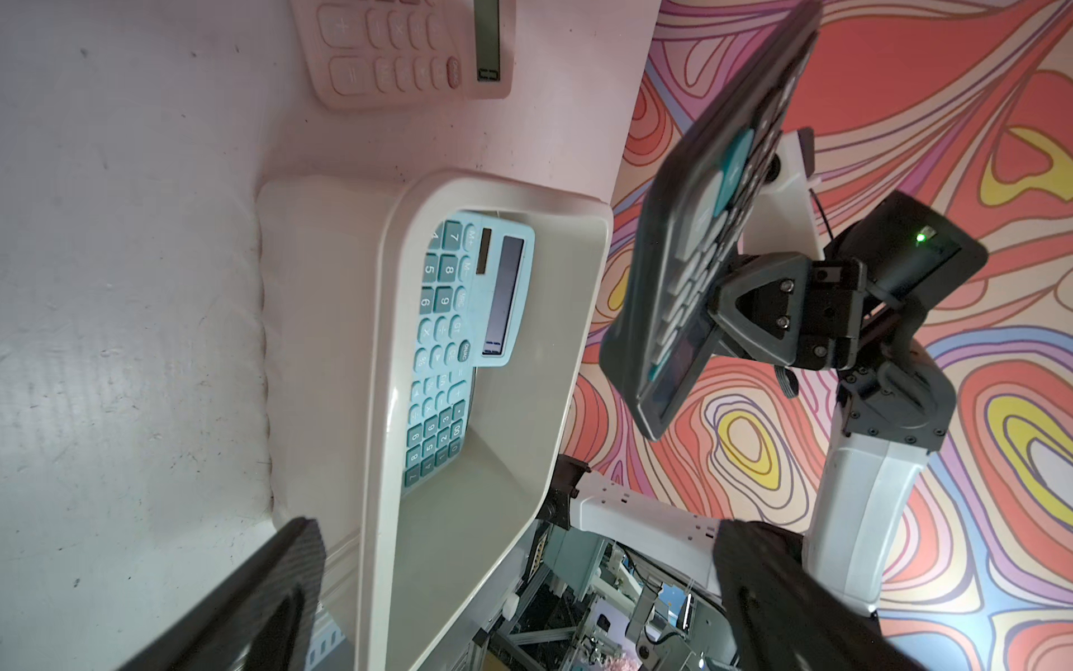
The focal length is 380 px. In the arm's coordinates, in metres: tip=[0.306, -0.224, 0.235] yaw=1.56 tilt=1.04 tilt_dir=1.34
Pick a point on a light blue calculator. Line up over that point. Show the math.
Light blue calculator: at (478, 259)
Spot straight below the gripper: (159, 291)
Error right in the picture ≈ 0.157 m
Error up in the picture ≈ -0.034 m (measured in the arm's xy plane; from this camera angle, the point appears above the landing spot)
Picture right, in the arm's axes = (cos(yaw), sin(yaw)) = (cos(1.56), sin(1.56)) = (0.011, 1.000)
Picture up, in the arm's axes = (-sin(yaw), cos(yaw)) = (-1.000, 0.011)
Move = error right · picture right + error up · picture up = 0.157 · (0.011, 1.000) + (-0.034) · (-1.000, 0.011) = (0.036, 0.157) m
Target = tip + move = (0.306, -0.224) + (0.036, 0.157) = (0.342, -0.067) m
Distance to move = √(0.036² + 0.157²) = 0.161 m
Lined up already (within 0.02 m)? 0.161 ≥ 0.02, so no
